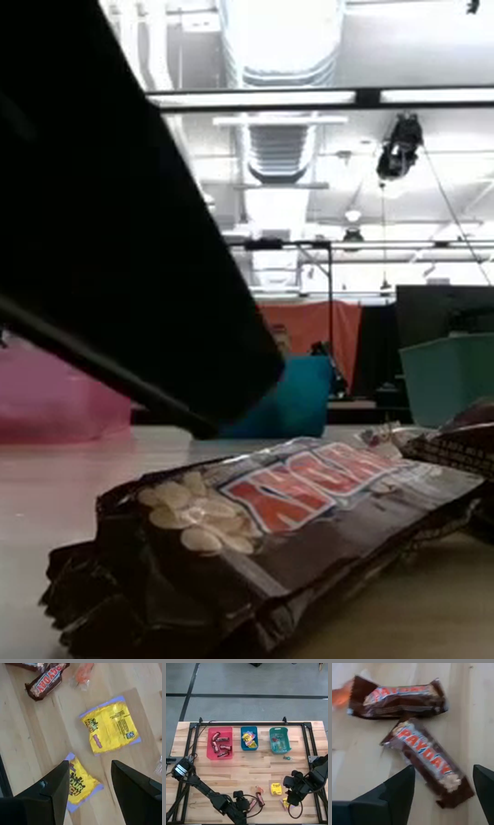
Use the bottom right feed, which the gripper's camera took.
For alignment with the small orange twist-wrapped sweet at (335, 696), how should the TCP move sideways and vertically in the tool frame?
Move 11.0 centimeters to the left and 5.2 centimeters up.
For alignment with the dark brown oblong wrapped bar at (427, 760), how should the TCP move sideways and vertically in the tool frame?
Move 1.3 centimeters to the left and 0.2 centimeters up.
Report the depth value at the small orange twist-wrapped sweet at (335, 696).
Maybe 15.0 centimeters.
